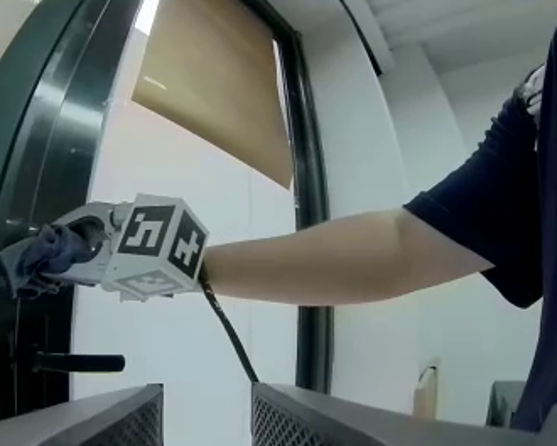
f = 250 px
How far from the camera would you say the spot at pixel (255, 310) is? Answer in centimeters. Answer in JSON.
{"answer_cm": 62.3}
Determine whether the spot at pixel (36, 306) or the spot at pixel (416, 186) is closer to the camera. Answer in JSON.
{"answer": "spot at pixel (36, 306)"}
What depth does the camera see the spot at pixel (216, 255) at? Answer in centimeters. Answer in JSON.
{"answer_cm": 27.9}
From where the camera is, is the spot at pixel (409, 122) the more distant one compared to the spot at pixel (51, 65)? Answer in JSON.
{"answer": true}
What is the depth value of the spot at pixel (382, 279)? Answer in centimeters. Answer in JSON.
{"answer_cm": 27.1}
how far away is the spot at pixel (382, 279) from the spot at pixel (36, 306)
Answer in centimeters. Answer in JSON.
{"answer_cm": 41.9}
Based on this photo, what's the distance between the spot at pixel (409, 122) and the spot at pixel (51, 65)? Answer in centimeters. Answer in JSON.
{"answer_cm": 156.9}
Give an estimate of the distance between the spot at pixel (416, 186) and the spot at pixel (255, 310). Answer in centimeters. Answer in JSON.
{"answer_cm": 108.9}
